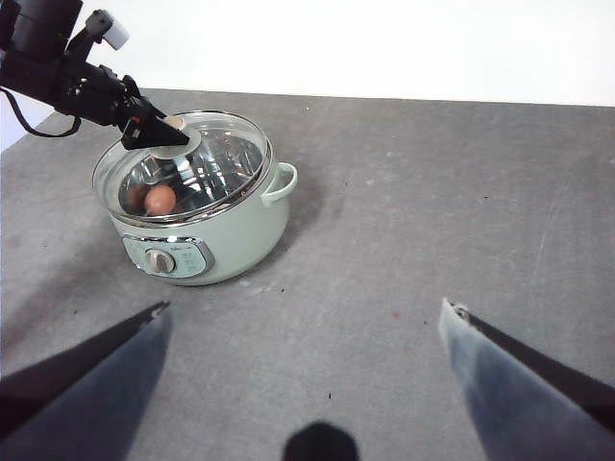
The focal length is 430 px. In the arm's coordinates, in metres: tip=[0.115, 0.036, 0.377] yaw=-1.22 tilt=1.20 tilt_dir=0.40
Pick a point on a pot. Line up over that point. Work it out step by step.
Pot: pixel (231, 245)
Spot straight below the gripper: below the image
Gap right in the image ≈ -0.139 m
Gap up in the image ≈ 0.313 m
Image right, in the arm's axes = (cos(yaw), sin(yaw)) = (cos(-1.22), sin(-1.22)) = (0.344, -0.939)
Image up, in the arm's axes = (-sin(yaw), cos(yaw)) = (0.939, 0.344)
Move = gap right × image right + gap up × image up = -0.139 × (0.344, -0.939) + 0.313 × (0.939, 0.344) = (0.246, 0.238) m
Target = tip + move = (0.115, 0.036) + (0.246, 0.238) = (0.361, 0.274) m
Distance to move = √(0.246² + 0.238²) = 0.342 m
Lined up already (within 0.02 m)? 0.342 ≥ 0.02, so no
